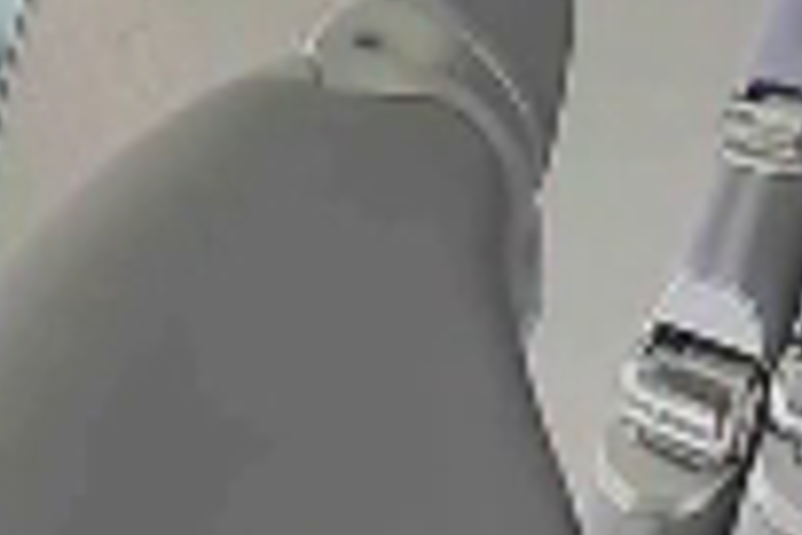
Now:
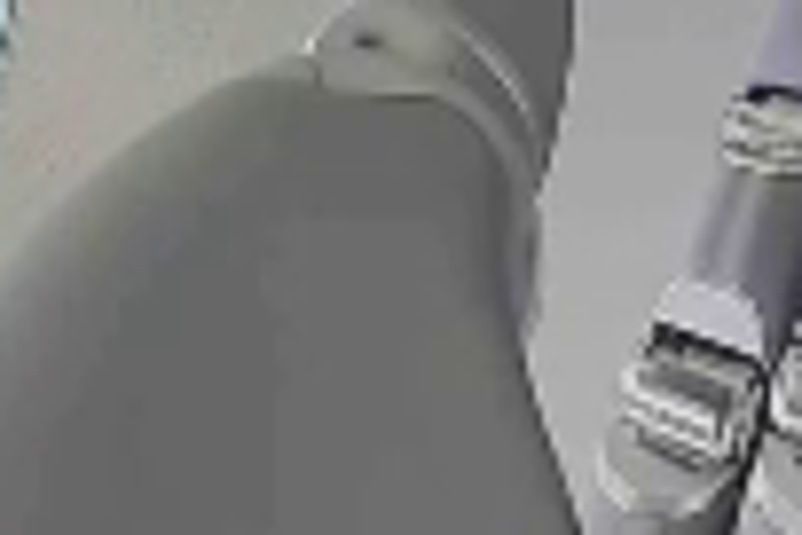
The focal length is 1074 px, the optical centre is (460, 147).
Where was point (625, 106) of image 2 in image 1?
[642, 69]
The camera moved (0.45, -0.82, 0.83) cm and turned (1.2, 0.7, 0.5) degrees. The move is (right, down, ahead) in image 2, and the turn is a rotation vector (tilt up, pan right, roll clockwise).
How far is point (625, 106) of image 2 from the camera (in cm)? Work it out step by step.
Same point in image 1: (642, 69)
Lens distortion: too large to triangulate
Depth by eye ≈ 97.0 cm
